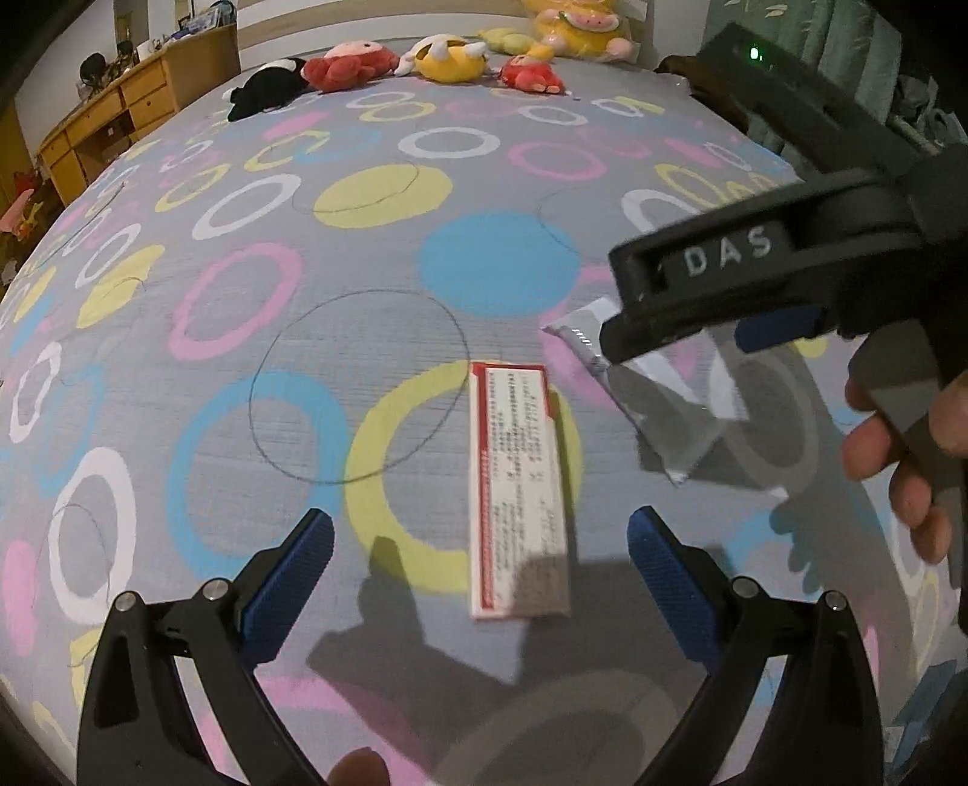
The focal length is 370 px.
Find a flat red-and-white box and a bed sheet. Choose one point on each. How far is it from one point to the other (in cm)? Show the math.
Flat red-and-white box: at (519, 490), depth ≈ 12.8 cm
Bed sheet: at (376, 338), depth ≈ 18.1 cm
Gap across the image ≈ 9.3 cm
Depth gap = 18.1 - 12.8 = 5.3 cm
Straight-line distance = √(gap across the image² + depth gap²) = √(9.3² + 5.3²) = 10.7 cm
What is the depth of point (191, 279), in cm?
20.1
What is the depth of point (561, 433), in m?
0.17
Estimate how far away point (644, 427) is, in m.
0.16
